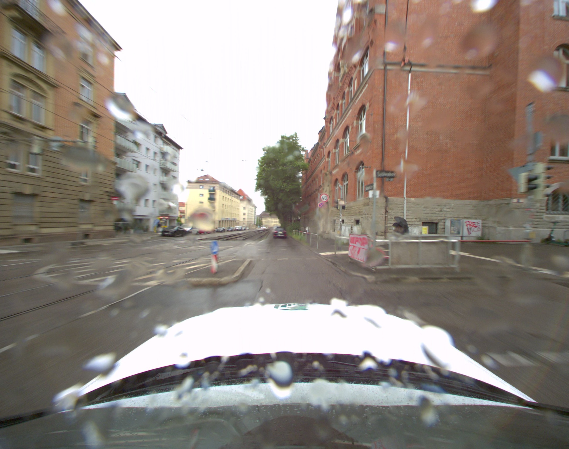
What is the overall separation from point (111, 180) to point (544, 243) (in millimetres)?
34912

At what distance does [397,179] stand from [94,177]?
26.2 meters

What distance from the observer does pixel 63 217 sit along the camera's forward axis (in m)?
17.4

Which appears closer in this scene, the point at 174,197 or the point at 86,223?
the point at 86,223

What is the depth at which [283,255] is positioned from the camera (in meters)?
10.7

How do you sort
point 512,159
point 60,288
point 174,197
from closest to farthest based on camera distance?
1. point 60,288
2. point 512,159
3. point 174,197

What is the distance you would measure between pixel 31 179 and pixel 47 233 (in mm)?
4007

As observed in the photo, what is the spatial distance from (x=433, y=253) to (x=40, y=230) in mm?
24395

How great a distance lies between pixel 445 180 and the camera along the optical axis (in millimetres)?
14070

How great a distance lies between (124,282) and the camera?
5.55 meters

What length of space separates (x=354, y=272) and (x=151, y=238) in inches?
1052

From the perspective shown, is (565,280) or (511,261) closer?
(565,280)

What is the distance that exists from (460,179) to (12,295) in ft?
66.1

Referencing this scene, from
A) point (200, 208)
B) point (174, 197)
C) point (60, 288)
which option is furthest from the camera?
point (200, 208)

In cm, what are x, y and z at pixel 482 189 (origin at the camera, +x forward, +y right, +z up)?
(1419, 1293, 226)

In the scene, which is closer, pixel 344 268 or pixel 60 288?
pixel 60 288

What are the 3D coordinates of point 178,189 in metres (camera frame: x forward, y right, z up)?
(44.50, -22.95, 7.08)

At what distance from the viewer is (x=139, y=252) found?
11.8 m

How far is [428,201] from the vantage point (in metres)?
14.0

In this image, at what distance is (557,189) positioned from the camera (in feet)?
42.1

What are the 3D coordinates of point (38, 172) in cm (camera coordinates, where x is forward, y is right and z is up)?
(1569, -1842, 368)

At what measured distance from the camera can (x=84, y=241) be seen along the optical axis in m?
18.1

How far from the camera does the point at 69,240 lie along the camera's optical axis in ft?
58.1
